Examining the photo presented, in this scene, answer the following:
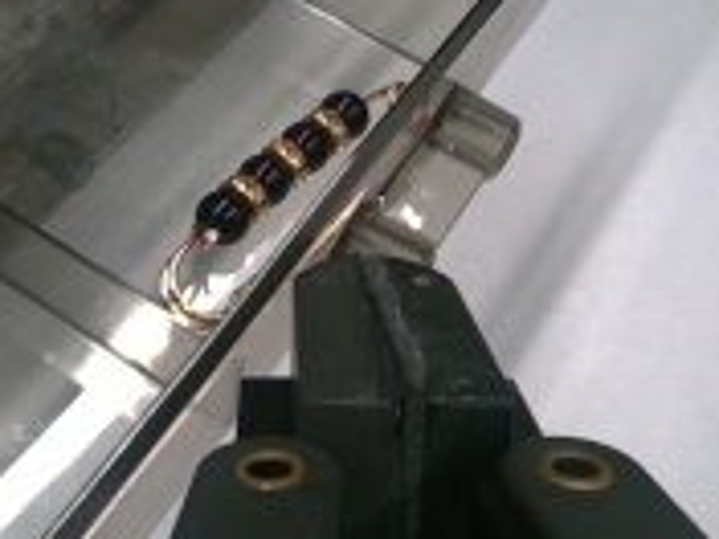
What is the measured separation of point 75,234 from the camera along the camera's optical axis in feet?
0.656

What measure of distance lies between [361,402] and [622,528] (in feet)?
0.081

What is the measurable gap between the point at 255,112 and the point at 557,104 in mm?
81

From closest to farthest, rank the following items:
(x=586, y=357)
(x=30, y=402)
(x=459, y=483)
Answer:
(x=459, y=483) → (x=30, y=402) → (x=586, y=357)

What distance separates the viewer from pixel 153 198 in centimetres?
20.8

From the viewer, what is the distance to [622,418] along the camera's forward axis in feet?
0.630

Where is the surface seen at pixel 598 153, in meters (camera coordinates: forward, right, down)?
(0.236, 0.060, -0.029)

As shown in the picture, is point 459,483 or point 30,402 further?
point 30,402

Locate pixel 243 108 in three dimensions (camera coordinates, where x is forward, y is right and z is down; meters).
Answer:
(0.228, -0.030, -0.041)

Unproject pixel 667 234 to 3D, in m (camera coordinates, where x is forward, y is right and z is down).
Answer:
(0.223, 0.074, -0.008)

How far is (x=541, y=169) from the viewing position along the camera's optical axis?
230 millimetres

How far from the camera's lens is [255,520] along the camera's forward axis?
0.217 feet

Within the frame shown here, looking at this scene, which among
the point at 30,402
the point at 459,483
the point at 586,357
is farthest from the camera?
the point at 586,357

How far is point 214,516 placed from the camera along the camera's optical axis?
66mm

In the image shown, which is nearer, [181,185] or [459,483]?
[459,483]

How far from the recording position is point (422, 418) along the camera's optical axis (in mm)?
80

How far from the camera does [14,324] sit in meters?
0.184

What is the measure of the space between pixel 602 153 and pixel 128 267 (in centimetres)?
12.4

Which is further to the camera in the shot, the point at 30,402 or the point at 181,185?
the point at 181,185

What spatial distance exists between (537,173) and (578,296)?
0.119 ft

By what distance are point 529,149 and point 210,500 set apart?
180mm

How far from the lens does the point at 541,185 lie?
0.744 feet
